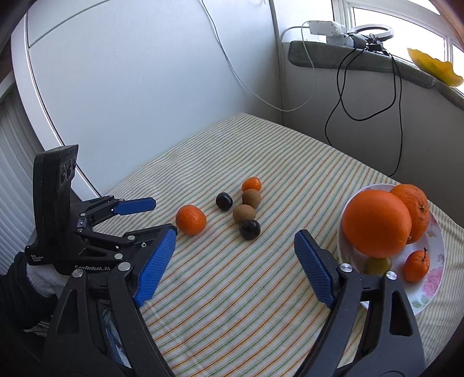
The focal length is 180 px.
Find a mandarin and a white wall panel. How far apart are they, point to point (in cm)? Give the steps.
Mandarin: at (190, 219), depth ≈ 20.6 cm
White wall panel: at (130, 87), depth ≈ 27.1 cm
Difference across the image ≈ 27.6 cm
Depth difference = 27.1 − 20.6 = 6.5 cm
Distance = √(difference across the image² + depth difference²) = √(27.6² + 6.5²) = 28.4 cm
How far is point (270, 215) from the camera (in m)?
0.228
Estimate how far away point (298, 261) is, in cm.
17.6
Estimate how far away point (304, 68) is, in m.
0.406
